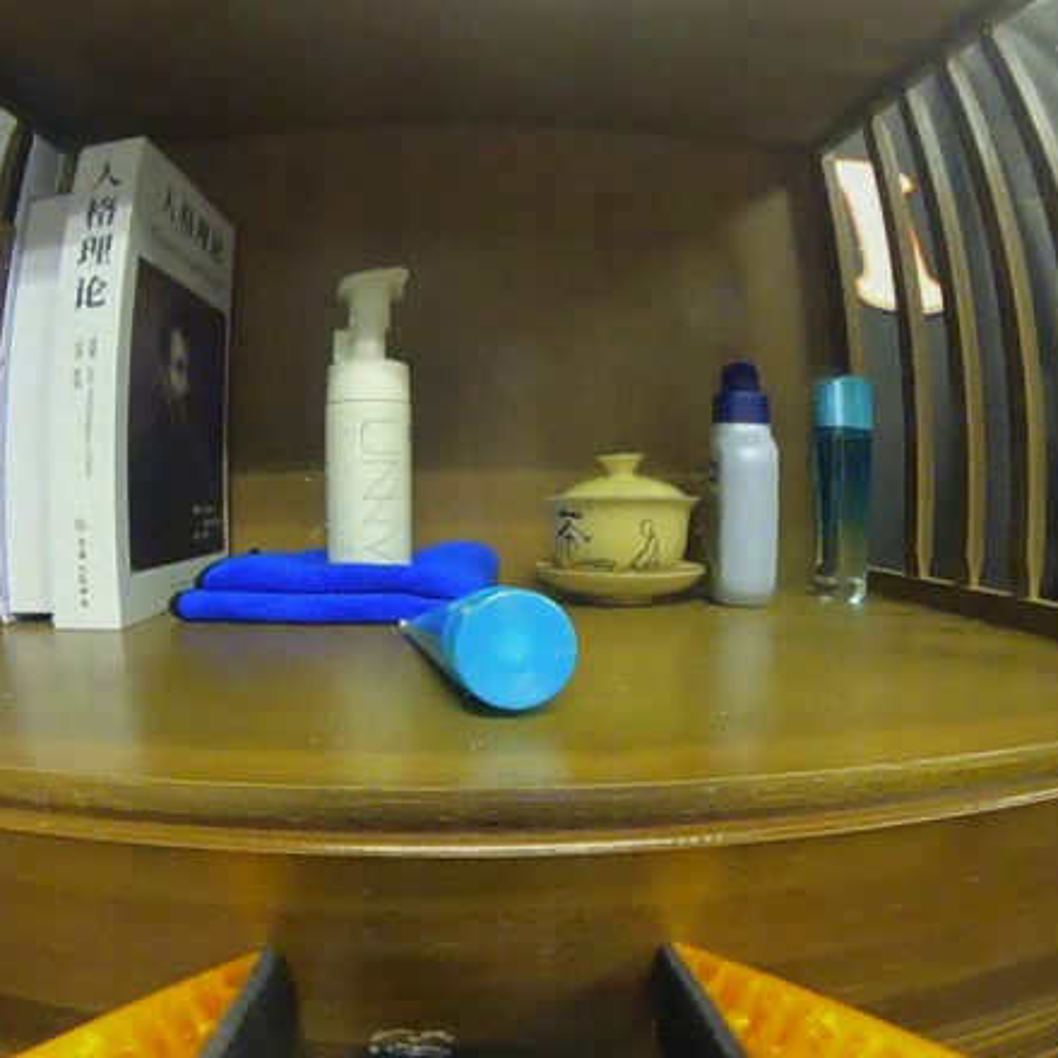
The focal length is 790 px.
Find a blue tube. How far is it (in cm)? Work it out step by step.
Position in the image: (501, 648)
Edges: (442, 675), (574, 623)
Apparent size = √((574 - 442)² + (675 - 623)²) = 142 px
True size ≈ 3.6 cm
Distance from the camera = focal length · true size / apparent size = 790 · 3.6 / 142 = 20.0 cm
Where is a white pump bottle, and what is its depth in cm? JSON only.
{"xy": [366, 429], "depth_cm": 37.5}
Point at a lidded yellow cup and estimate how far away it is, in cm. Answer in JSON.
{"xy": [623, 527], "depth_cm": 37.1}
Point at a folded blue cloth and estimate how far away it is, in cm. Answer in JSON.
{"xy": [340, 583], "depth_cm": 34.2}
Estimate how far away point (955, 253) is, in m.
0.306
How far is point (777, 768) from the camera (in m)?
0.154
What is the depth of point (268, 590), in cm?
34.6
